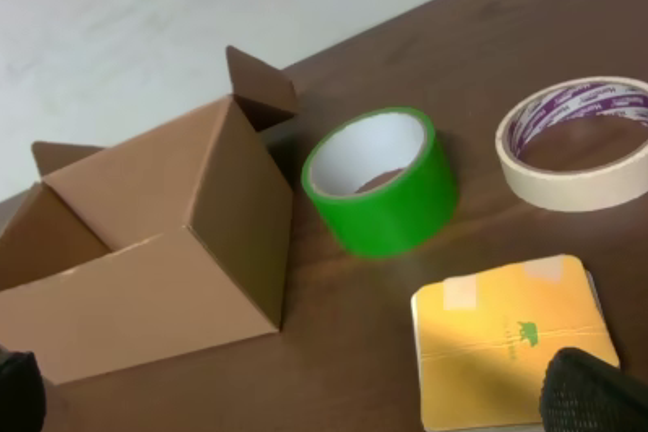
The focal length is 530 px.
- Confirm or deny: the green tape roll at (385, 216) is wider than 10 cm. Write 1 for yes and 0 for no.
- 0
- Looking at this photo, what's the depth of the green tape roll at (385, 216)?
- Maybe 0.305 m.
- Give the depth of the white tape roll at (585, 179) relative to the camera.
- Looks like 0.268 m.
